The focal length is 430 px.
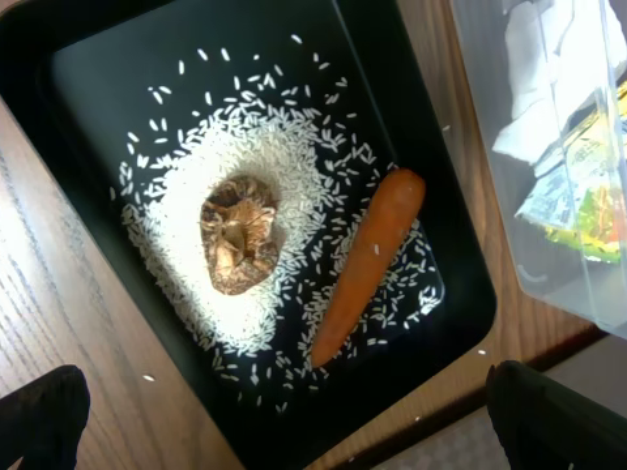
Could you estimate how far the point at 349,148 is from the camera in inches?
10.42

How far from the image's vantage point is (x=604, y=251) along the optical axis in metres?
0.254

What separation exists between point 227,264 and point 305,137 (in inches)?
3.47

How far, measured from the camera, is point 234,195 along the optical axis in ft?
0.731

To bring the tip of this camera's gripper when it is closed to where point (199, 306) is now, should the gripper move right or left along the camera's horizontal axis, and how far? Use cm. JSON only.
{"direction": "left", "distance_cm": 6.1}

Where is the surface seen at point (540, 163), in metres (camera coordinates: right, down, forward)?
(0.141, -0.044, 0.272)

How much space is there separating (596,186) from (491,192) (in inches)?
3.18

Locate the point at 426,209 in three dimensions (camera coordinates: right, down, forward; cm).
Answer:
(7.4, -1.7, 28.4)

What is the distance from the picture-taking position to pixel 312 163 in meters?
0.257

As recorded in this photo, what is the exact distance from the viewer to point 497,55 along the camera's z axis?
26.2 cm

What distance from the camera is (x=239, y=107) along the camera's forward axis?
0.772 feet

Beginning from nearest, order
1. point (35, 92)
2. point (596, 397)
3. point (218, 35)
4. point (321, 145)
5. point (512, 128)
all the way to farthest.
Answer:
point (35, 92)
point (218, 35)
point (321, 145)
point (512, 128)
point (596, 397)

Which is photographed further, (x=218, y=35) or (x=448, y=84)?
(x=448, y=84)

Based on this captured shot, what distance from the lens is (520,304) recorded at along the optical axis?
1.141 ft

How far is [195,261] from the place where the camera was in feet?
0.789

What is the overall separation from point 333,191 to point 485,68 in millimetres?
124

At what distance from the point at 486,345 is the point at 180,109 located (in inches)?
11.21

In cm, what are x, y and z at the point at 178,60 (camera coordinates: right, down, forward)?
(-7.2, -9.2, 22.0)

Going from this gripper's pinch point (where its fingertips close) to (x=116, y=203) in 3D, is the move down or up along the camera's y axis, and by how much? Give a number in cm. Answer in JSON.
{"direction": "up", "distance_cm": 5.1}

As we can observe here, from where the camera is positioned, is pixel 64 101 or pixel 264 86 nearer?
pixel 64 101

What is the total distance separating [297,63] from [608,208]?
7.44 inches

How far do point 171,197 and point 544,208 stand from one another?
23.6cm

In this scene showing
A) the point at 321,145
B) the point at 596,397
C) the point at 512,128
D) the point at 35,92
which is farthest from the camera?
the point at 596,397

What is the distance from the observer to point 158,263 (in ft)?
0.766

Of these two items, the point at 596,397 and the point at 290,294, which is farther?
the point at 596,397

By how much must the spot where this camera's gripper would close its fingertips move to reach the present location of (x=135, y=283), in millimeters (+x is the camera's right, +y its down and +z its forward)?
(-92, -7, 133)

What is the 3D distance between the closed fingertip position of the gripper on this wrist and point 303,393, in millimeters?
204
